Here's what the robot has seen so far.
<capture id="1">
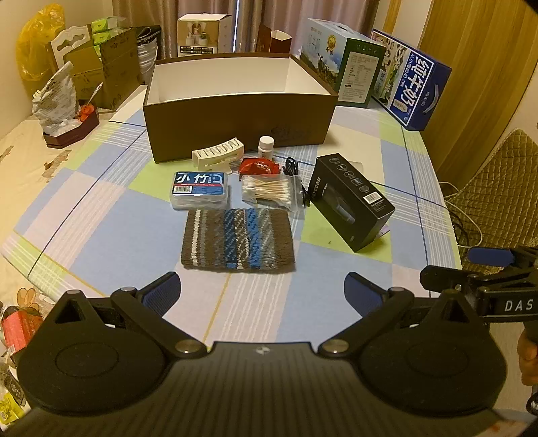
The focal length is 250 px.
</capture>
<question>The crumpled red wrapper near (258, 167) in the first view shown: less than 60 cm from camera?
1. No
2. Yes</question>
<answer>2.</answer>
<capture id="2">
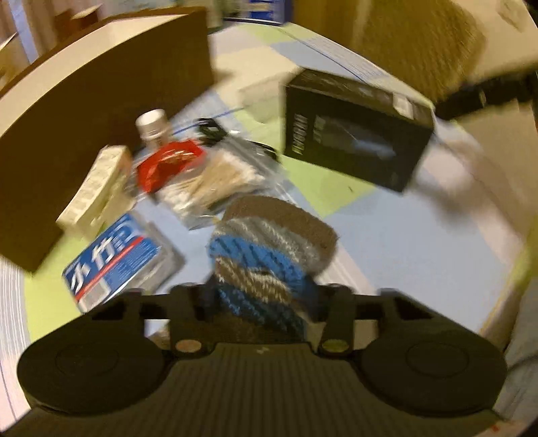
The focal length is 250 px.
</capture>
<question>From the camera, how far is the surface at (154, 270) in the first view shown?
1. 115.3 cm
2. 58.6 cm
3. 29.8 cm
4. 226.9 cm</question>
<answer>3.</answer>
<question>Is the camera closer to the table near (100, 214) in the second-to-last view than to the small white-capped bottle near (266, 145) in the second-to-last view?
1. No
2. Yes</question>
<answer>2.</answer>
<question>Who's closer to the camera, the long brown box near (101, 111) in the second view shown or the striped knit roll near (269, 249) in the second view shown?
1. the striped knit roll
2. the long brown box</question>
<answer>1.</answer>
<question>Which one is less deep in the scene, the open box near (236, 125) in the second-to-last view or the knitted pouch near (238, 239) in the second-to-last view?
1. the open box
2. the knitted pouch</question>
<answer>2.</answer>
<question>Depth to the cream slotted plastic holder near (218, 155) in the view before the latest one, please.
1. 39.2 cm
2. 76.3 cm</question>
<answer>1.</answer>
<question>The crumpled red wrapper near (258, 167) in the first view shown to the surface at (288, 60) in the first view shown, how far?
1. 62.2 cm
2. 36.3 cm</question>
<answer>2.</answer>
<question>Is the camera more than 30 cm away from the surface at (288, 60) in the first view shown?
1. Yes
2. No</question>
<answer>1.</answer>
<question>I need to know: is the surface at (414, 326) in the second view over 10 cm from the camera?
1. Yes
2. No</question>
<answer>2.</answer>
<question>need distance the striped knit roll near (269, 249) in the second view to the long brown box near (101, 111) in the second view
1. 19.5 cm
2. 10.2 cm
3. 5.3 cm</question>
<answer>1.</answer>
